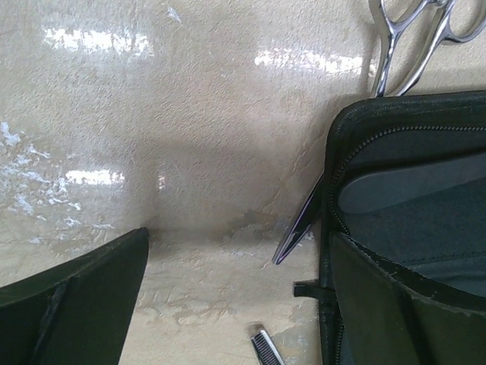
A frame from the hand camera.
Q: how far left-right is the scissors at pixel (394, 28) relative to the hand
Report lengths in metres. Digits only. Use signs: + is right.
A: 0.066
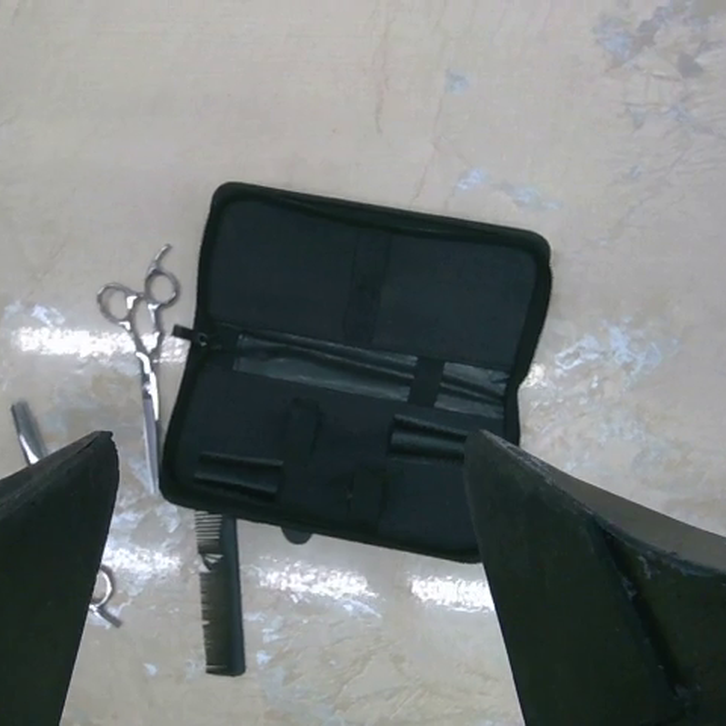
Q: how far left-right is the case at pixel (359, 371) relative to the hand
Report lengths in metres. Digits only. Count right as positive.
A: 0.043
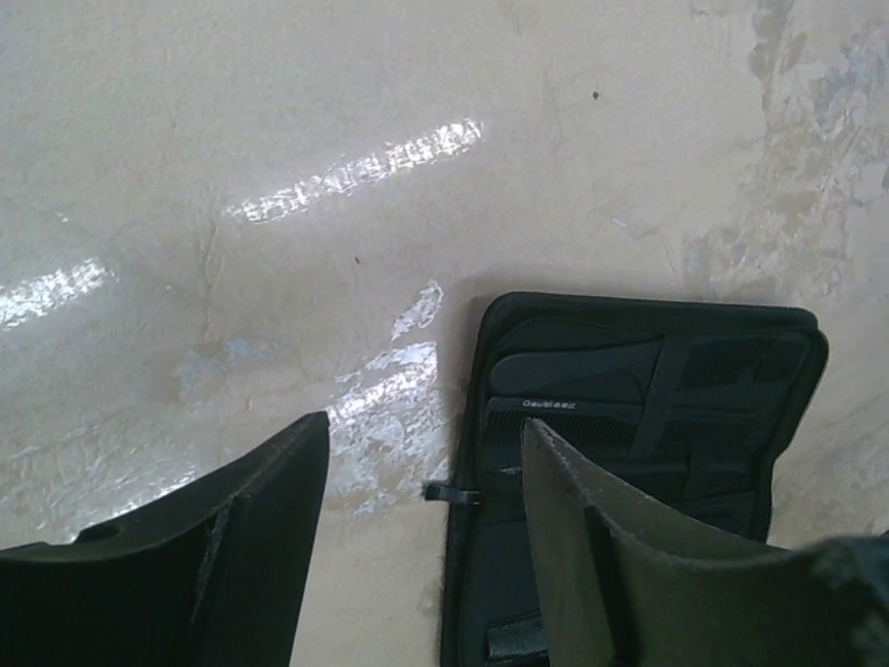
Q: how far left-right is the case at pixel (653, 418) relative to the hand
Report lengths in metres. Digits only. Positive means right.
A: 0.118
